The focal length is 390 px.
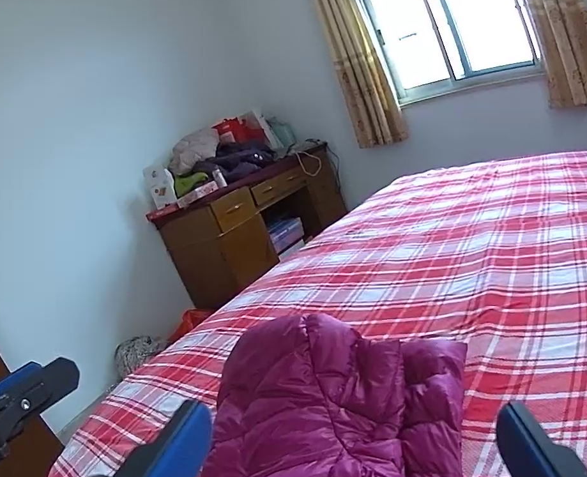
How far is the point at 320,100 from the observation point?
2384 mm

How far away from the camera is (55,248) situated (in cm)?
200.8

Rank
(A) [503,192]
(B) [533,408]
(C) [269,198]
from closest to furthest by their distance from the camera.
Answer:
(B) [533,408], (A) [503,192], (C) [269,198]

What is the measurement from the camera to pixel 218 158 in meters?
2.414

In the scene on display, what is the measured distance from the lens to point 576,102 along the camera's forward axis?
1.487m

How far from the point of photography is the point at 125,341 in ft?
7.410

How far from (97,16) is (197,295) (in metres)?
2.137

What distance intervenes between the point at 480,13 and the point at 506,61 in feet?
0.988

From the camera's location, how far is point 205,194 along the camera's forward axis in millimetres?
2185

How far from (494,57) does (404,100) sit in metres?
0.576

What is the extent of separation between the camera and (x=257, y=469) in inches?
10.30

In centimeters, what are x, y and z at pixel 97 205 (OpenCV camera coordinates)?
(-122.0, -24.1, 221.7)

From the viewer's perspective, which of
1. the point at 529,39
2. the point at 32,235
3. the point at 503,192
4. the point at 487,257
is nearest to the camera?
the point at 487,257

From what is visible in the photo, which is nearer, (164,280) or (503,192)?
(503,192)

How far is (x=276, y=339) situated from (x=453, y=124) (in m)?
1.968

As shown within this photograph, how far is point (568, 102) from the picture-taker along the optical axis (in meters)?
1.517

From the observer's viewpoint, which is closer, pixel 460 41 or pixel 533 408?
pixel 533 408

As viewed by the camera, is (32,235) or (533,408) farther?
(32,235)

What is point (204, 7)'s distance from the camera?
8.362 ft

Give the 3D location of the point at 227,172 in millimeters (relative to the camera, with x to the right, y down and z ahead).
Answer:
(-417, -417, 2399)

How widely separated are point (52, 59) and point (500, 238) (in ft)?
8.691

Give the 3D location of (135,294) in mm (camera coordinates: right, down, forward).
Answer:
(-1020, 323, 2355)

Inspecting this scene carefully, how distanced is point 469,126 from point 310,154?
1.015 meters
